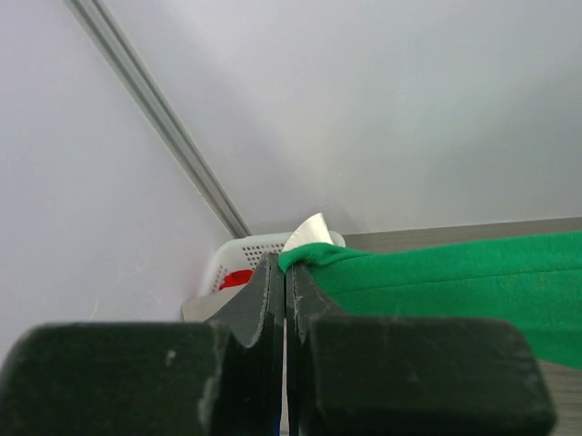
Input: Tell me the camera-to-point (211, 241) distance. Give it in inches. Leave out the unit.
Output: 27.7
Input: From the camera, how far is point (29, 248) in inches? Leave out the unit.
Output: 14.7
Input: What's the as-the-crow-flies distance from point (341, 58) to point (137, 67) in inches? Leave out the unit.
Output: 11.4
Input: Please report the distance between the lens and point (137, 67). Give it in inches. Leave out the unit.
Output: 20.1
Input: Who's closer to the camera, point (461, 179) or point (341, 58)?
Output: point (341, 58)
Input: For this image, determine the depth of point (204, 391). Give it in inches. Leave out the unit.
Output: 1.2
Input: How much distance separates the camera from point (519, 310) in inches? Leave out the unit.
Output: 5.9
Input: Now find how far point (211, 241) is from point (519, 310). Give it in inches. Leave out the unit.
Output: 23.9
